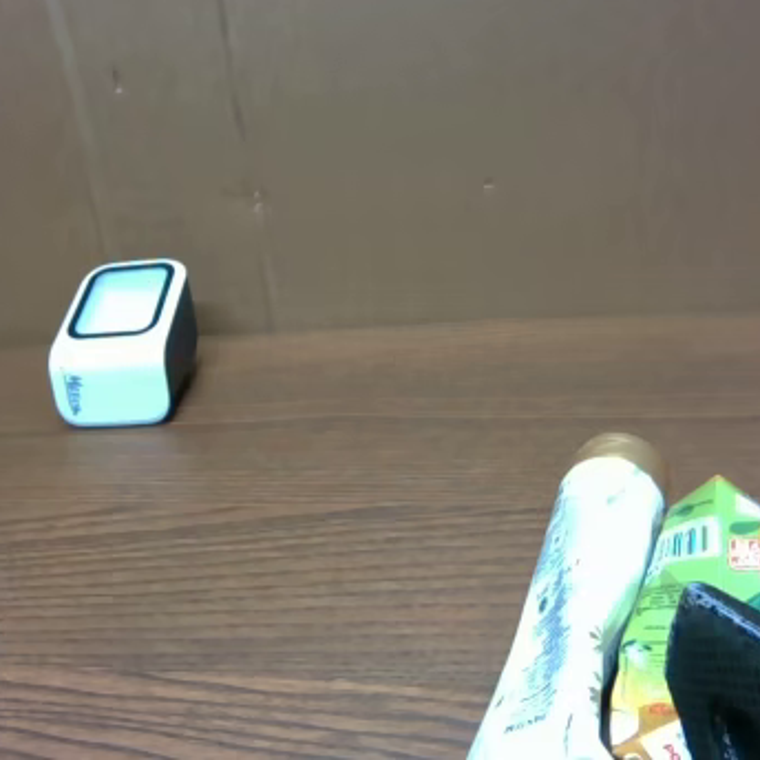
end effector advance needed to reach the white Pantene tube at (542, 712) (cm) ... 9.2
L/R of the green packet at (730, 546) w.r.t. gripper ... right
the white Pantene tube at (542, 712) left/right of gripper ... right
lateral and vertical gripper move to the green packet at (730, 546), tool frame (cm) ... 15.8 right / 10.9 down
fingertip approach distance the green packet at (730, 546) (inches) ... 5.9
